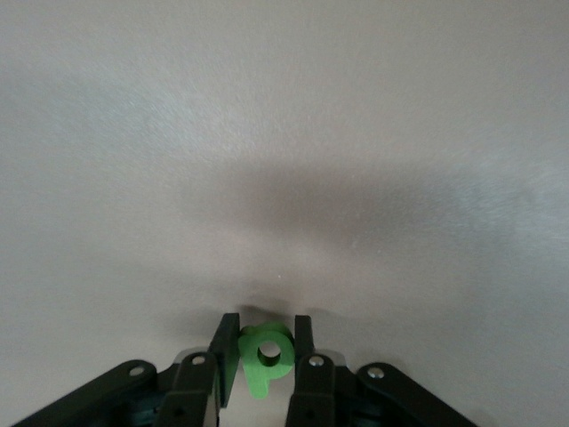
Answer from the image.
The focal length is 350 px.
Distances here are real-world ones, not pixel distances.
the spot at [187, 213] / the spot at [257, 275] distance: 1.7 inches
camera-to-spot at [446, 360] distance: 6.7 inches
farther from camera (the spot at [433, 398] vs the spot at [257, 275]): the spot at [257, 275]
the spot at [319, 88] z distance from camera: 6.0 inches
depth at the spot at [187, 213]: 6.3 inches
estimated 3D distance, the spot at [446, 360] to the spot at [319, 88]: 5.7 inches
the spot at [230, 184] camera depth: 6.3 inches
